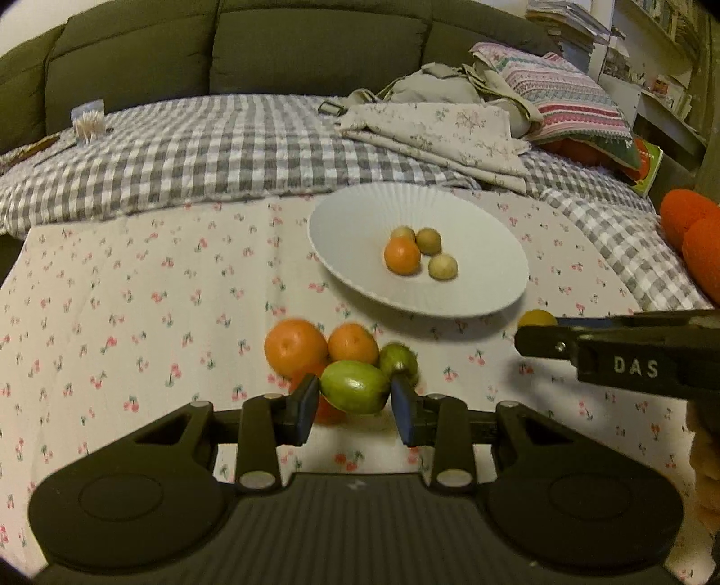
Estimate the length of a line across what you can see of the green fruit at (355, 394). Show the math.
Physical span: about 2.4 cm
Edges: (355, 361), (355, 414)
Span in the image = 414 - 361 = 53 px
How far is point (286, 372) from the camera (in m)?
0.214
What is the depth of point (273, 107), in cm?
62.0
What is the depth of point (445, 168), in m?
0.454
